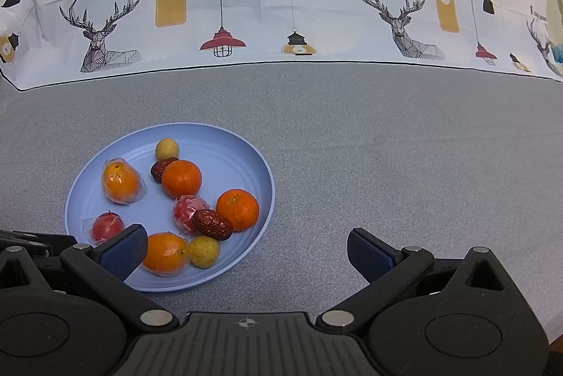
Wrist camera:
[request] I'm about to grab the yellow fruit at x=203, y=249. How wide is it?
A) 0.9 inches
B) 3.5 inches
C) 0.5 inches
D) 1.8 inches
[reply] A)
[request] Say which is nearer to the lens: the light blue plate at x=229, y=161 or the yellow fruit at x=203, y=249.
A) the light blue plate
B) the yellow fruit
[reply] B)
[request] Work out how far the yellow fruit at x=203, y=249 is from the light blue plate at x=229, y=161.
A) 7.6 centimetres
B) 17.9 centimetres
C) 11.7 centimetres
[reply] C)
